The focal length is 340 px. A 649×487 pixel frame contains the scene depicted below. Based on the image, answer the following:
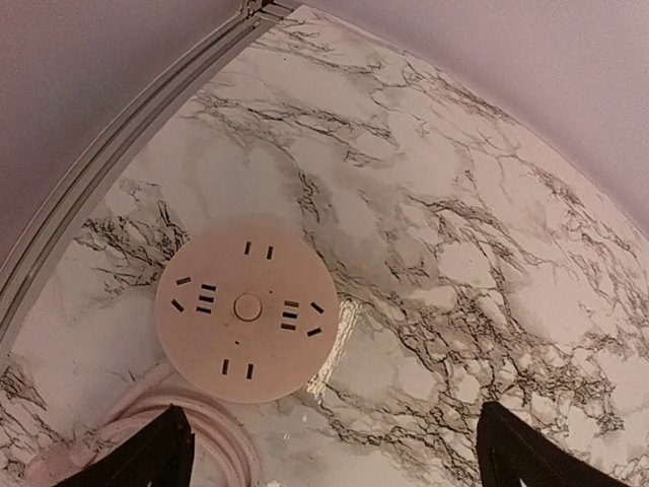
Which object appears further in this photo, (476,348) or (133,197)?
(476,348)

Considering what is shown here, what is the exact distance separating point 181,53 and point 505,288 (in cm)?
39.2

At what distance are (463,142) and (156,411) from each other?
0.348m

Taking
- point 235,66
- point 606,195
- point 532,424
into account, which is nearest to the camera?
point 532,424

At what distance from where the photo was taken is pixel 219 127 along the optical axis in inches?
9.75

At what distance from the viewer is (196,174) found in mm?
227

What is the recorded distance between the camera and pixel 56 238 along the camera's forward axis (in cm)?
18.2

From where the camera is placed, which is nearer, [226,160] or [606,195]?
[226,160]

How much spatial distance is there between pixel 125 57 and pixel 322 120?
0.635 feet

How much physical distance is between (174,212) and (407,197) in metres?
0.177

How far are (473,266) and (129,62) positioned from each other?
35.5 cm

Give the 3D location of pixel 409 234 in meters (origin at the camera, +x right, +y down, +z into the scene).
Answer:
(0.060, -0.012, 0.257)

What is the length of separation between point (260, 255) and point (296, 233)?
48mm

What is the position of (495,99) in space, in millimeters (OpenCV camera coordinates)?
(213, -195, 381)

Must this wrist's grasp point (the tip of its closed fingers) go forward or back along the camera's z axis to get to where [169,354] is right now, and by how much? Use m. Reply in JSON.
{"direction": "forward", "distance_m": 0.063}

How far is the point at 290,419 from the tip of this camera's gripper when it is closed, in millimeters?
107

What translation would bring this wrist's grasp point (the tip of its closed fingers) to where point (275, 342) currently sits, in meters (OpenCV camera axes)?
(-0.030, -0.005, 0.079)

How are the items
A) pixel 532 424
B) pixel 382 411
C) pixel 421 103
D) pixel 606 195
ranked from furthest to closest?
pixel 606 195, pixel 421 103, pixel 532 424, pixel 382 411

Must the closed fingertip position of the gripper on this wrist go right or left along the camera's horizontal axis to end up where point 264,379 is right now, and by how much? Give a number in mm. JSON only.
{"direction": "left", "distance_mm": 35}

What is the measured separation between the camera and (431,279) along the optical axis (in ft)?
0.814

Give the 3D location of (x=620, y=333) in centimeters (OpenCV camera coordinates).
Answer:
(34.3, 9.9, 29.8)

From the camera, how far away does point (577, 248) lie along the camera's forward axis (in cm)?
32.1

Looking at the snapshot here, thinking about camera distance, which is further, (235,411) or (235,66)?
(235,66)

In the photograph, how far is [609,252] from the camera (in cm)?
34.4

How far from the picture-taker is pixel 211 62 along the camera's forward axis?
281 millimetres

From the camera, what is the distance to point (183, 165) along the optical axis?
0.226 meters

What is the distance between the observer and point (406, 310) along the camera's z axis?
233 millimetres
